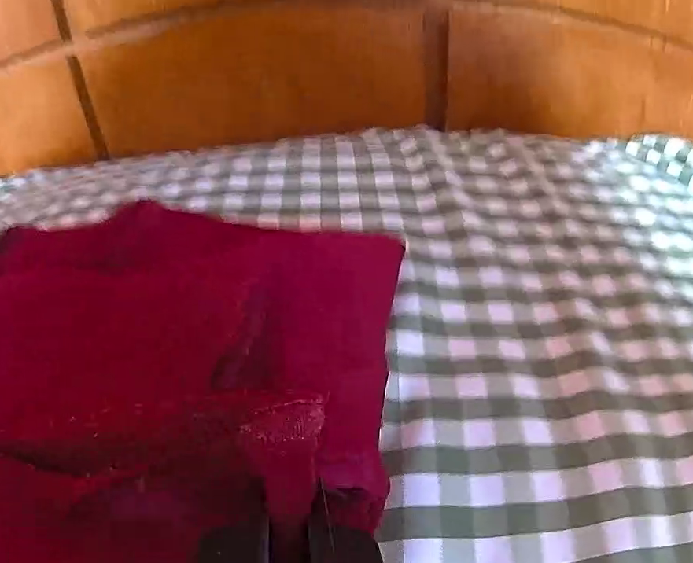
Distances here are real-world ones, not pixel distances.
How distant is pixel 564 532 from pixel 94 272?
301mm

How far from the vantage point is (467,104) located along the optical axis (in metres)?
0.512

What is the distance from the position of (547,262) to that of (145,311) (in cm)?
25.5

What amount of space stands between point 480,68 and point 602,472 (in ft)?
1.430

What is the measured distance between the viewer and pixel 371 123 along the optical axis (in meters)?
0.528

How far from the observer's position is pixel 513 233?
338 mm

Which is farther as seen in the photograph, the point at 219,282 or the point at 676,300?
the point at 676,300

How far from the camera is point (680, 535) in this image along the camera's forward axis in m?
0.160

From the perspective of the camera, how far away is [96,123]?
50.4 centimetres

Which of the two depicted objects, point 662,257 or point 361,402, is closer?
point 361,402

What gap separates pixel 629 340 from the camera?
26.1 cm

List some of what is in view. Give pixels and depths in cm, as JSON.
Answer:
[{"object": "garment", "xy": [98, 351], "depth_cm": 22.8}, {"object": "checked cloth", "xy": [641, 399], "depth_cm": 22.2}]

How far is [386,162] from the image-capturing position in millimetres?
408

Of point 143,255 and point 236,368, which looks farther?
point 143,255

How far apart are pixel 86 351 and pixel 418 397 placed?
17.3cm

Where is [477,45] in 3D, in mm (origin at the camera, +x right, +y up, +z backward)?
(143, 256, -467)

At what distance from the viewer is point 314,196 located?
368 millimetres

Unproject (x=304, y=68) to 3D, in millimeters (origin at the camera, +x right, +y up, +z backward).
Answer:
(-38, 229, -485)
